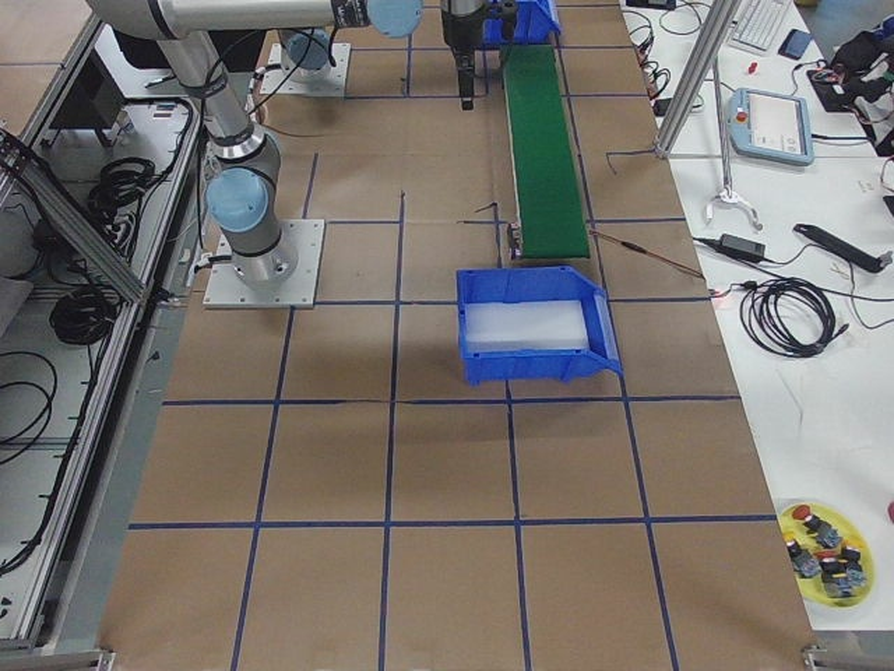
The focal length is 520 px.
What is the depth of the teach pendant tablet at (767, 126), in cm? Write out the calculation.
Edge pixels: (725, 123), (809, 130)
Real size ≈ 24.3 cm
Apparent size = sqrt((809 - 725)^2 + (130 - 123)^2) = 84 px
Distance from the camera = focal length * real size / apparent size = 520 * 24.3 / 84 = 150.4 cm
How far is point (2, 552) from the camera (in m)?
1.528
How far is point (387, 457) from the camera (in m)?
1.006
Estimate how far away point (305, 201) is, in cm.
133.5
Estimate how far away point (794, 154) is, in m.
1.462
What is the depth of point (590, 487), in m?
0.975
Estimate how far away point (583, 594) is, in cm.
88.5
